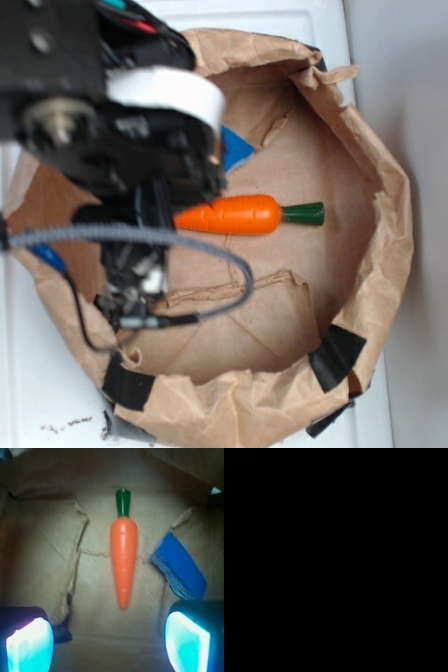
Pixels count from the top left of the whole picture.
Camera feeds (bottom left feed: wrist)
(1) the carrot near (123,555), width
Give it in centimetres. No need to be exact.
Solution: 3 centimetres
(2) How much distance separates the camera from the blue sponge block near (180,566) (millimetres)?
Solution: 147 millimetres
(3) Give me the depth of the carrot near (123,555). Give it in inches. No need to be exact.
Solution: 6 inches
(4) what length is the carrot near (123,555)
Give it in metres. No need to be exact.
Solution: 0.13 metres
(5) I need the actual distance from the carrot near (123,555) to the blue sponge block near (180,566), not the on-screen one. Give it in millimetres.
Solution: 56 millimetres
